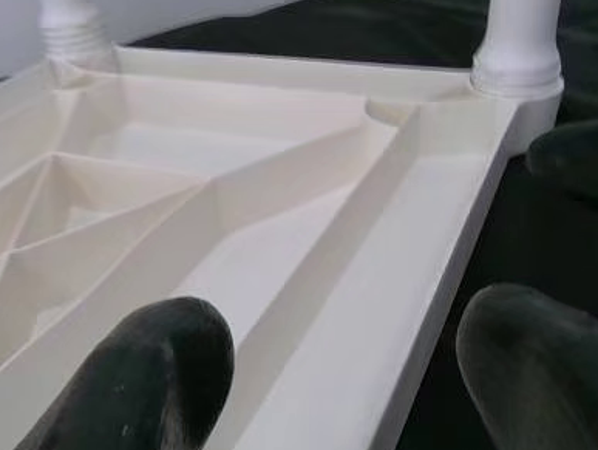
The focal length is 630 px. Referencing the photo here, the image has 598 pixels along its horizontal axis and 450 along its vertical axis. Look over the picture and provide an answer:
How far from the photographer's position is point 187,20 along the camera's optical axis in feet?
1.868

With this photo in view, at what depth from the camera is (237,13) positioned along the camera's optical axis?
23.65 inches

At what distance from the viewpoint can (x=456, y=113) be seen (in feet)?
1.084

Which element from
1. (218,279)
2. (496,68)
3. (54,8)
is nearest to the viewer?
(218,279)

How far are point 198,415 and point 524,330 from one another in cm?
4.5

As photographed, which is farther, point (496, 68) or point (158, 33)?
point (158, 33)

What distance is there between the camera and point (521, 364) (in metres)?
0.078

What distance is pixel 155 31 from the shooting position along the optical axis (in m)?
0.552

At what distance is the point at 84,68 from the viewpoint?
0.456m

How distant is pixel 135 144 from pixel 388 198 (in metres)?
0.179

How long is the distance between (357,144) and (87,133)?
188 mm

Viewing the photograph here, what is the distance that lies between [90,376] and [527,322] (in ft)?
0.177

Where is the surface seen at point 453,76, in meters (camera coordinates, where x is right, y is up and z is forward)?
(0.082, 0.078, 0.340)

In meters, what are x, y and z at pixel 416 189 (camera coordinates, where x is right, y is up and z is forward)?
(0.056, 0.017, 0.306)

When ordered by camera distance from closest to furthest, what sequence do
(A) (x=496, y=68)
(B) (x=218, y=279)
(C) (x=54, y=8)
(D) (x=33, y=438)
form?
(D) (x=33, y=438) → (B) (x=218, y=279) → (A) (x=496, y=68) → (C) (x=54, y=8)

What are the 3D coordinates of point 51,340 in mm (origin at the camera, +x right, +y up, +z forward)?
(-74, -35, 184)

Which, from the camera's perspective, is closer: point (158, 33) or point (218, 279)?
point (218, 279)

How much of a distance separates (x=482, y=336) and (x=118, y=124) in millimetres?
378

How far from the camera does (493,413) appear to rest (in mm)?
90

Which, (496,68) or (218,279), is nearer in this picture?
(218,279)

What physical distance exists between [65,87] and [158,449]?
0.422 m

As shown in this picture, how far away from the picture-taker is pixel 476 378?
9.3 cm

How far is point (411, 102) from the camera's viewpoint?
33.8cm
